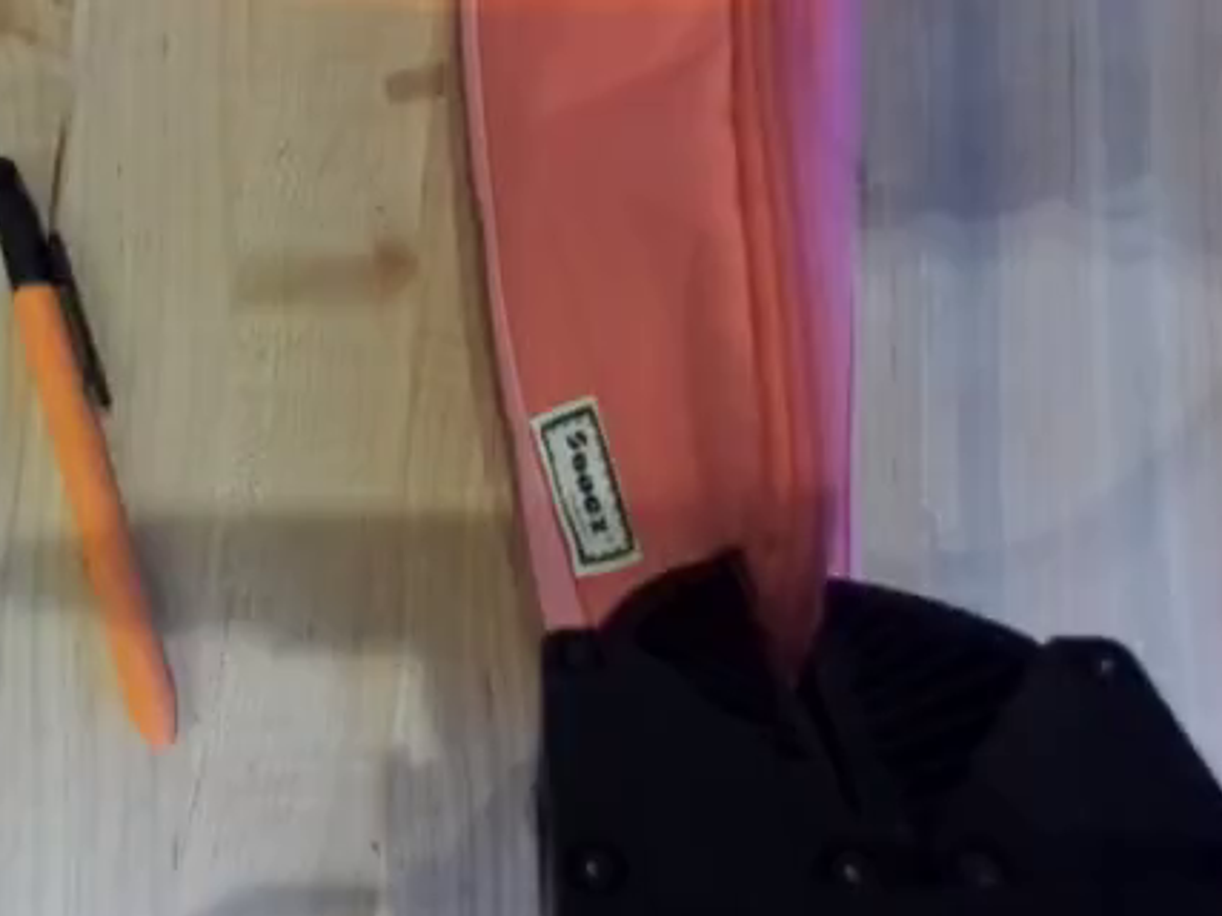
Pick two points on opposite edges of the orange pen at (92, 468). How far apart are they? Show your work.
True size: about 14.6 cm
Edge pixels: (4, 158), (170, 742)
Size in the image = sqrt((170 - 4)^2 + (742 - 158)^2) = 607 px
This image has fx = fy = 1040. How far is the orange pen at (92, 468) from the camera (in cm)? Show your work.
Distance = focal length * true size / size in the image = 1040 * 14.6 / 607 = 25.0 cm
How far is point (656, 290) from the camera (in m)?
0.194
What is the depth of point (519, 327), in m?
0.216
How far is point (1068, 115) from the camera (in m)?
0.297
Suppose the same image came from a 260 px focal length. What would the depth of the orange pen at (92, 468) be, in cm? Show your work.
Distance = focal length * true size / size in the image = 260 * 14.6 / 607 = 6.3 cm
